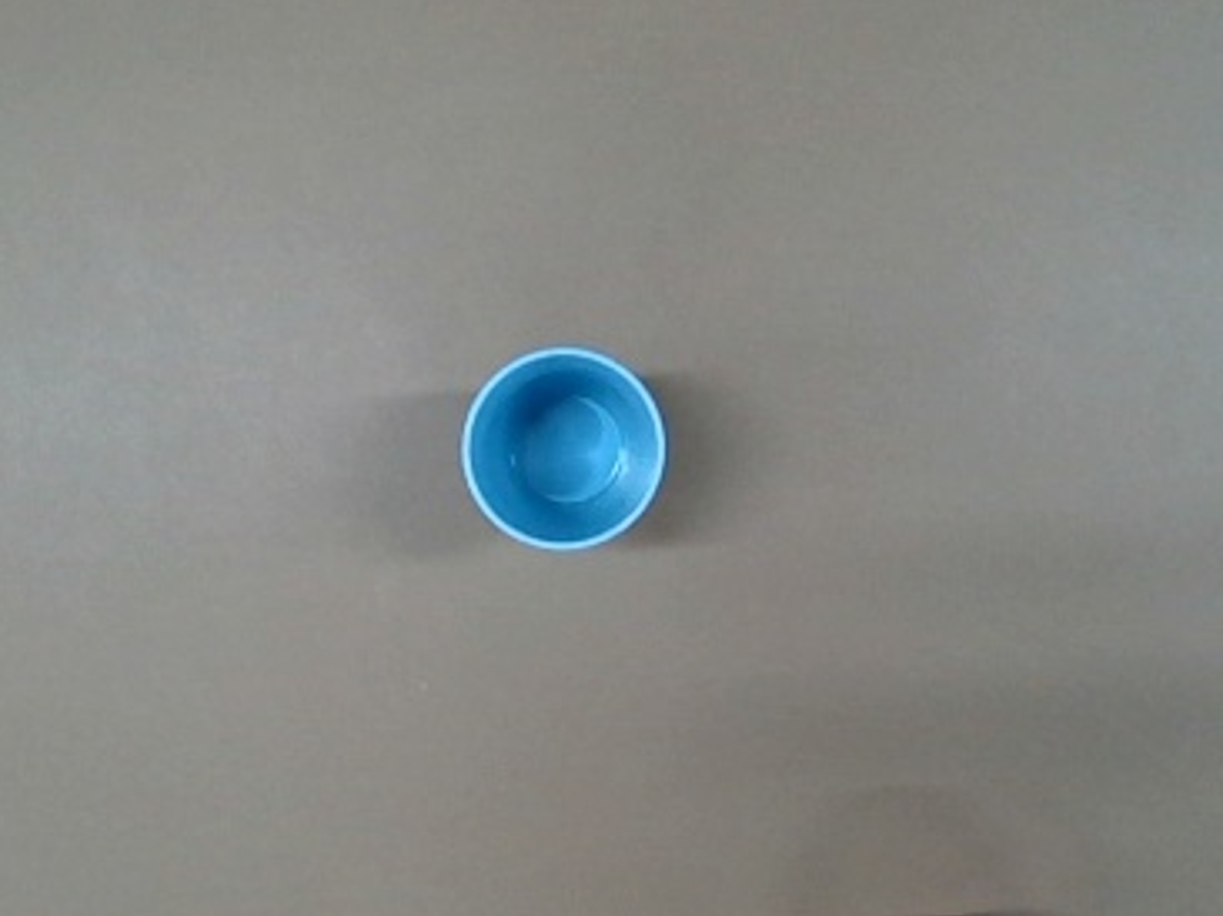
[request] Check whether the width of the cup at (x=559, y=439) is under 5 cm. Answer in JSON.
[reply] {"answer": false}
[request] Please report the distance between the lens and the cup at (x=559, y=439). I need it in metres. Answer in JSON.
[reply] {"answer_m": 0.616}
